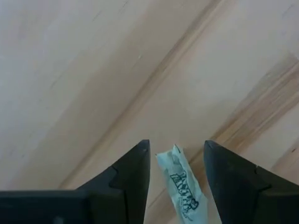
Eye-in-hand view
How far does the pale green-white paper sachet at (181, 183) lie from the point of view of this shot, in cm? Somewhere near 12.6cm.
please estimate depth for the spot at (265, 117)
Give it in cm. About 12.6cm.
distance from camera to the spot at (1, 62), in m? Estimated at 0.142m.
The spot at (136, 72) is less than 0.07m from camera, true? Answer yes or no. no
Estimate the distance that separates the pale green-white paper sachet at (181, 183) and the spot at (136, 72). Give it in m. About 0.077m apart.
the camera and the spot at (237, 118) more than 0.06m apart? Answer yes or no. yes
